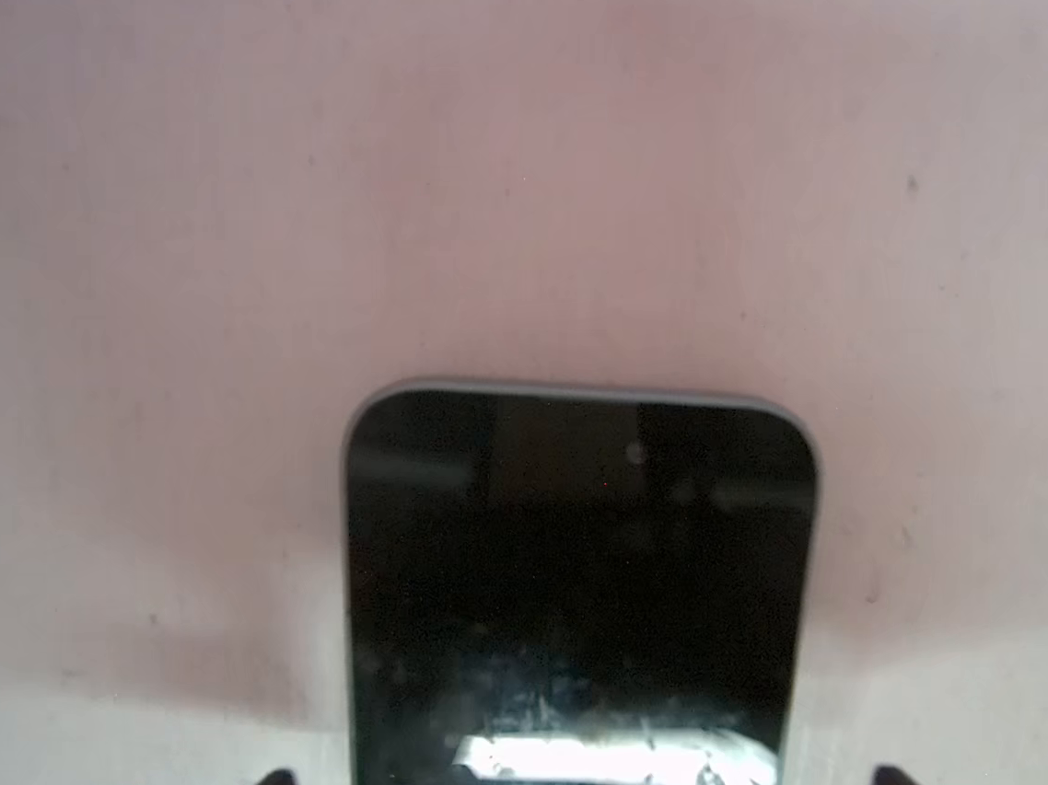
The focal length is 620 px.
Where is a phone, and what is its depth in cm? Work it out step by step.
Position in the image: (582, 586)
Edge pixels: (347, 699), (791, 699)
Size in the image = 791 - 347 = 444 px
Physical size: about 7.4 cm
Depth = focal length * physical size / size in the image = 620 * 7.4 / 444 = 10.3 cm
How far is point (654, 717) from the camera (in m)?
0.105
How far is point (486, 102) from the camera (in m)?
0.087
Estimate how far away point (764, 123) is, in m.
0.090
